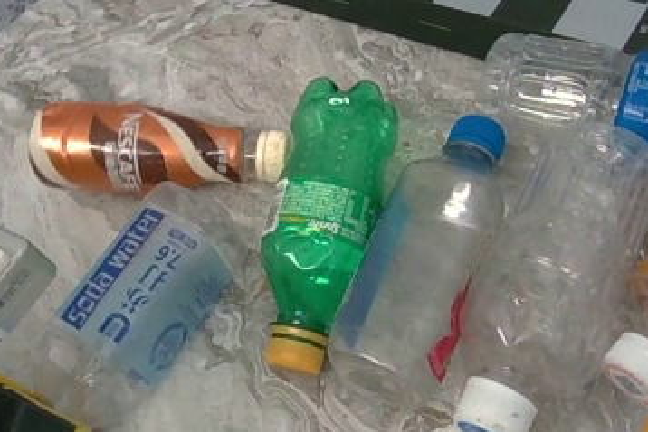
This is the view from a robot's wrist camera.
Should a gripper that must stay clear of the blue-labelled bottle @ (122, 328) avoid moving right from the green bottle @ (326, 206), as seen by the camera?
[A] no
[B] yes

A

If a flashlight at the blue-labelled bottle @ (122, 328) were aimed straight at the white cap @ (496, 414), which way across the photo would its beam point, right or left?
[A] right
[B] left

A

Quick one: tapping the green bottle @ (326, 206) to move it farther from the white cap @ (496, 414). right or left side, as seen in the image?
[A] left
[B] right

B

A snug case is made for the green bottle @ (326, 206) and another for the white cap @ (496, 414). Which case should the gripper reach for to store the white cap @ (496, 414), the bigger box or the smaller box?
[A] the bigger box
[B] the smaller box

B

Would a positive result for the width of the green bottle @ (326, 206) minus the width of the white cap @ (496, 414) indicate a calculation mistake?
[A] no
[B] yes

A

